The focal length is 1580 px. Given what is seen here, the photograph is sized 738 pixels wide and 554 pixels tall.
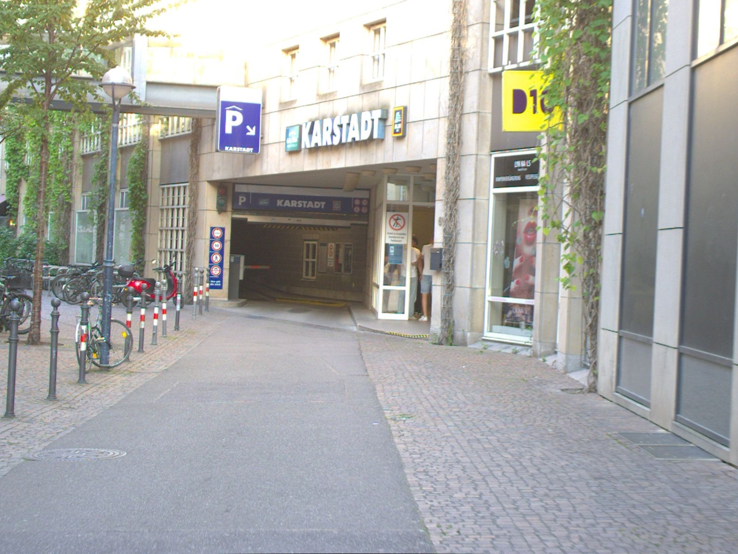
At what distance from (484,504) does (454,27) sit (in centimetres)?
1926

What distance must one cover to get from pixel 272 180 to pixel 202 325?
899 centimetres

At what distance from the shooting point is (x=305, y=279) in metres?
49.4

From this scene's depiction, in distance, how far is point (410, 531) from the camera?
8755 mm

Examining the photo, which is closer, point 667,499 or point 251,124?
point 667,499

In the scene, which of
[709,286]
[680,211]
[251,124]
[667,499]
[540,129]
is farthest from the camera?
[251,124]

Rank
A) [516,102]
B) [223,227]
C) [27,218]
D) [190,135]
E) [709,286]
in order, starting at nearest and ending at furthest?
[709,286], [516,102], [223,227], [190,135], [27,218]

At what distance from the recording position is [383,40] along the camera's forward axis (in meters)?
31.5

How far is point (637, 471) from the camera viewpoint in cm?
1114

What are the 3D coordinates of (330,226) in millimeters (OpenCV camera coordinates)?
(-1024, -1344, 42229)

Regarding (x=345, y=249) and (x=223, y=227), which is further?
(x=345, y=249)

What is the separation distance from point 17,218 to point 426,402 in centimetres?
5179

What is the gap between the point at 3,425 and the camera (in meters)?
13.8

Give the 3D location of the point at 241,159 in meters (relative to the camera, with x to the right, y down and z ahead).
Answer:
(-3.17, -2.90, 39.48)

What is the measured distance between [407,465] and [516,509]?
7.01ft

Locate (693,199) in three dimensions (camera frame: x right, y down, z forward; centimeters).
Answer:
(276, -65, 1349)

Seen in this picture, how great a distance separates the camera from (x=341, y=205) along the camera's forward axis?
41.4 meters

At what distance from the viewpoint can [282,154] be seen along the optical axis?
120ft

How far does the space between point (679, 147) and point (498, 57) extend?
1283 centimetres

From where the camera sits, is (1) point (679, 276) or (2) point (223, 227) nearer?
(1) point (679, 276)

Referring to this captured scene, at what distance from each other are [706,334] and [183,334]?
54.1ft

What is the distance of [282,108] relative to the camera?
36.8m

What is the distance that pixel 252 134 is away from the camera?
36559 millimetres
